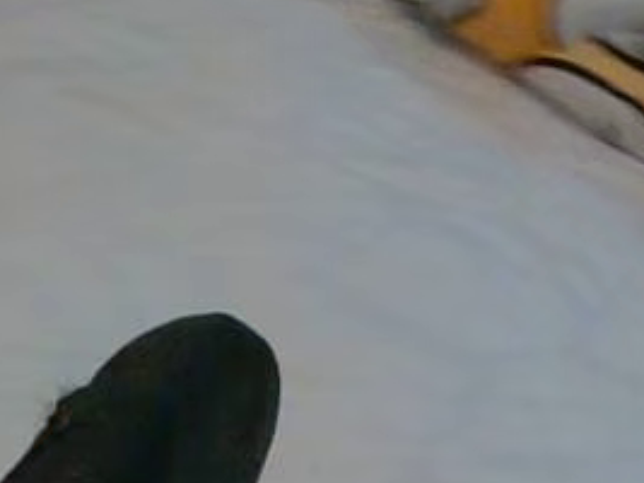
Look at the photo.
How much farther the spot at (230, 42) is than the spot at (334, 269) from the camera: 18.1 cm.
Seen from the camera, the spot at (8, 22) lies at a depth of 64.8 cm.
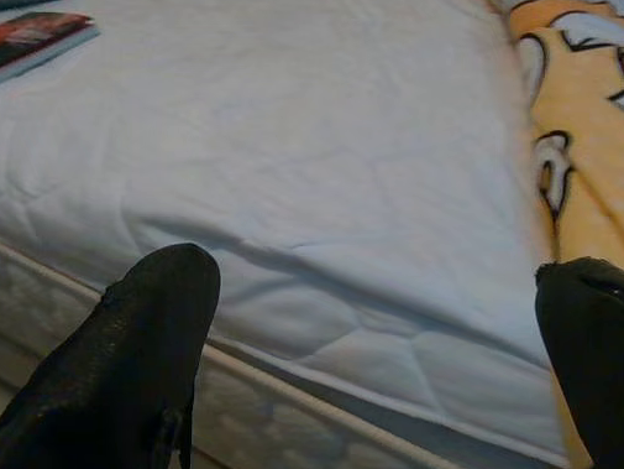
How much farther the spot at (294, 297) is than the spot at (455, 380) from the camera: 5.0 cm.
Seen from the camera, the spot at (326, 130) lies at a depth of 47.2 cm.
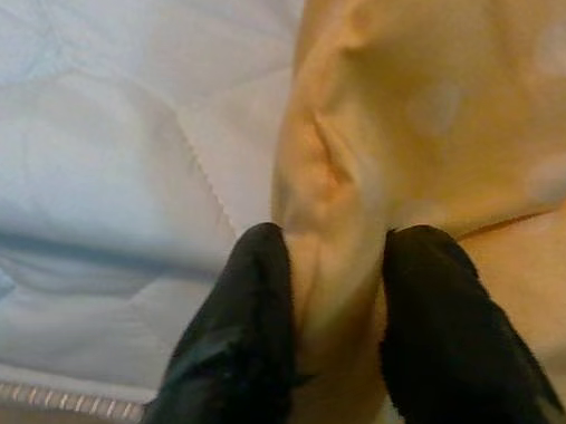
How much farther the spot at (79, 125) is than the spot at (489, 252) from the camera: 5.0 cm.
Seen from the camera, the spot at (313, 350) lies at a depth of 7.7 cm.
